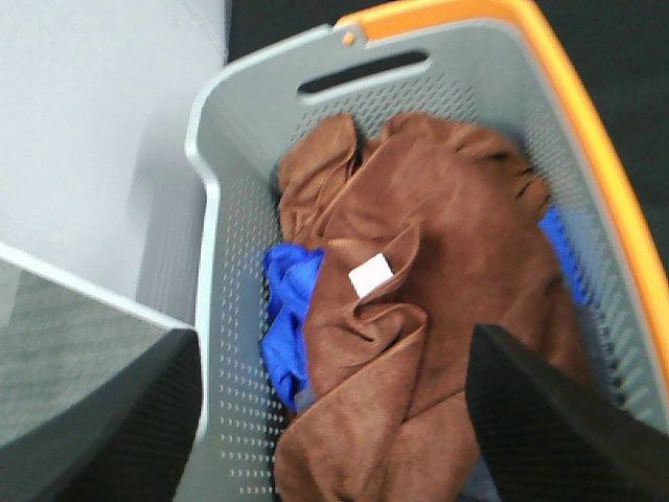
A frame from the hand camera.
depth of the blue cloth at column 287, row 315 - 428 mm
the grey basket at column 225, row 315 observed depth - 377 mm
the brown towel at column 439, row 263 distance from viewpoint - 405 mm
